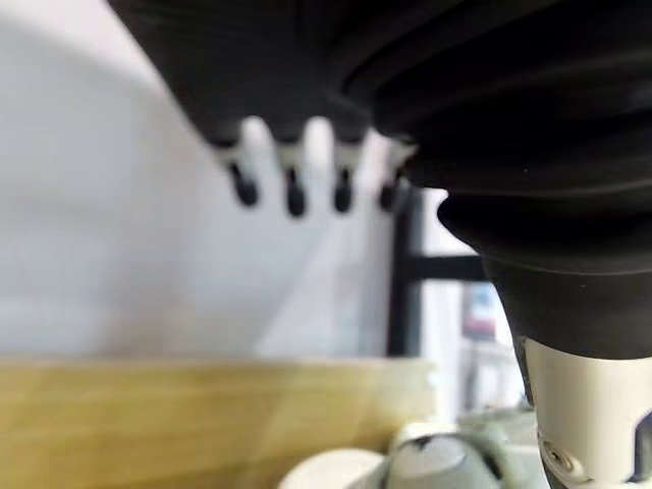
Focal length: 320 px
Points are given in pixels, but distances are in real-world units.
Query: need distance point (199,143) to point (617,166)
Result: Around 0.223 m, point to point.
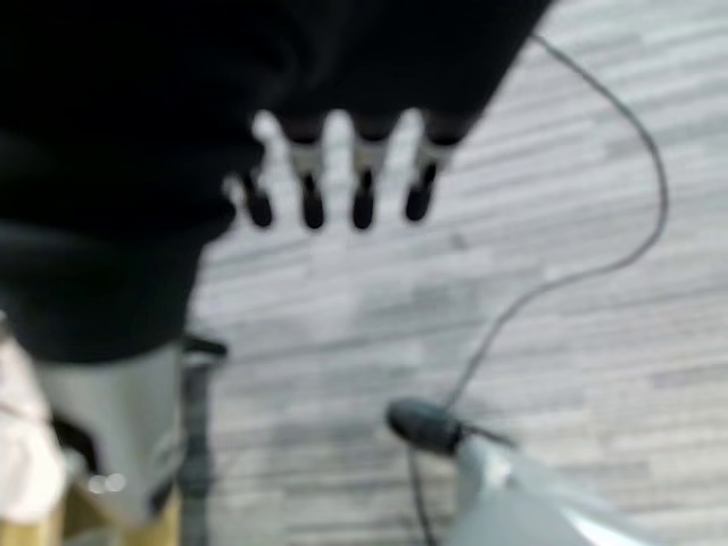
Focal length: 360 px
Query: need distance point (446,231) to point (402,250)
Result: Around 0.086 m, point to point.
